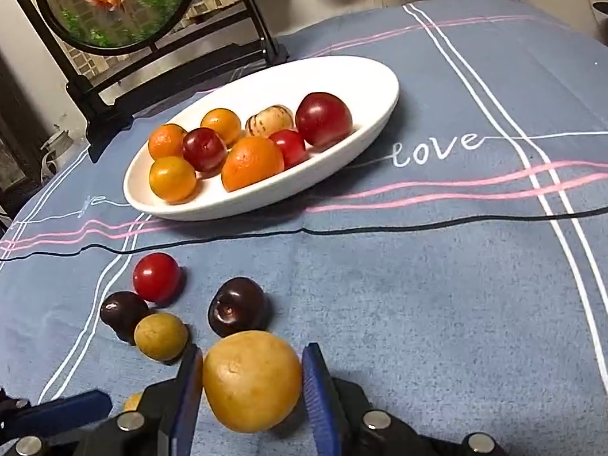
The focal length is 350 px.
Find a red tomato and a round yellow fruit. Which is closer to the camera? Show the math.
Red tomato: at (156, 277), depth: about 21.1 cm
Round yellow fruit: at (251, 373), depth: about 11.1 cm
Compare the depths: 11.1 < 21.1
Closer: round yellow fruit
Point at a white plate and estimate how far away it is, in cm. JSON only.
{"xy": [366, 85], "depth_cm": 27.2}
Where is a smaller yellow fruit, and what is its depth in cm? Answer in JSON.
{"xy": [162, 334], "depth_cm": 17.7}
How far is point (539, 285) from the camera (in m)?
0.118
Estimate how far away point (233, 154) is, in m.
0.217
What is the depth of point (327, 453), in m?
0.074
